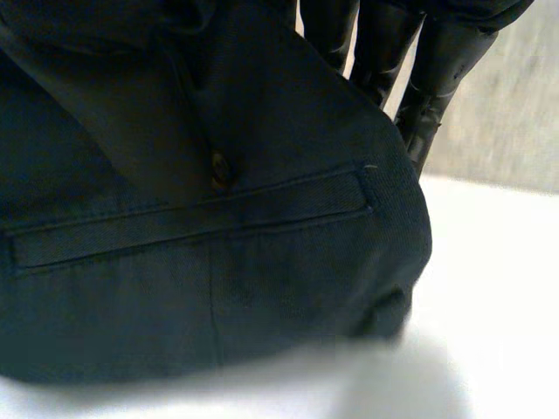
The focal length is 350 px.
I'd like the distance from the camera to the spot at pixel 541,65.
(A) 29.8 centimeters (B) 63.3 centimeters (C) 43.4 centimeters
(C)

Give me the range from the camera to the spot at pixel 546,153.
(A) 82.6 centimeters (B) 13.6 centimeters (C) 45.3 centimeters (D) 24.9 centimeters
(C)

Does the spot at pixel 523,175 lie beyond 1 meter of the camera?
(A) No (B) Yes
(A)

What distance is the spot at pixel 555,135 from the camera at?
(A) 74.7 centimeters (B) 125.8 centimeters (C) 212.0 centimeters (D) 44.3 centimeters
(D)

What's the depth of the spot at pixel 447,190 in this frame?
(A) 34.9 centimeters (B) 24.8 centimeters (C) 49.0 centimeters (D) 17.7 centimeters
(C)

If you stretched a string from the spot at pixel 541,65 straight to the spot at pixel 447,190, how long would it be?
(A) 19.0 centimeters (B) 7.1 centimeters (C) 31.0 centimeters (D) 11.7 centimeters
(A)

